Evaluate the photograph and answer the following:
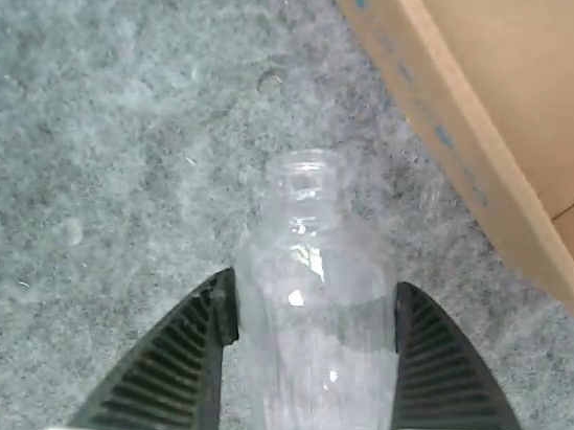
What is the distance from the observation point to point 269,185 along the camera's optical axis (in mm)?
171

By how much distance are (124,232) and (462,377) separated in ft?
0.411

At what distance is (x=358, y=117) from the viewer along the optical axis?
0.551ft

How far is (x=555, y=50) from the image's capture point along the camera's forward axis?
0.534 ft

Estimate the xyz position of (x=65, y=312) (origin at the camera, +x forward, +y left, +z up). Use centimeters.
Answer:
(17.8, 8.1, -3.6)

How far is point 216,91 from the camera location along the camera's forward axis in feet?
0.536

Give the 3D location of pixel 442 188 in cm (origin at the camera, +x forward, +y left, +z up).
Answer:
(17.4, -5.9, 1.0)

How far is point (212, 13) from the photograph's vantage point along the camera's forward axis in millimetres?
158

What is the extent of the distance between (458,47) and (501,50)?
16 mm

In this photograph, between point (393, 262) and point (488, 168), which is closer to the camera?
point (488, 168)

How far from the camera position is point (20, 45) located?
6.23 inches

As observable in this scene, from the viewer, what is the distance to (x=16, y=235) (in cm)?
17.2

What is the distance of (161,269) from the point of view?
6.90 inches

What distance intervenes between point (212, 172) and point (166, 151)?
17mm

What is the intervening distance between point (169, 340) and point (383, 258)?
97 mm

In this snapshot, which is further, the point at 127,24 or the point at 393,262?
the point at 393,262

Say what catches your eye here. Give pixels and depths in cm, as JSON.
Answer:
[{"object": "cardboard box", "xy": [513, 91], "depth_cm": 16.5}, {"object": "bottle", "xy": [314, 310], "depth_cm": 14.3}]

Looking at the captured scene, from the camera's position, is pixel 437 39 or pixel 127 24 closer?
pixel 437 39
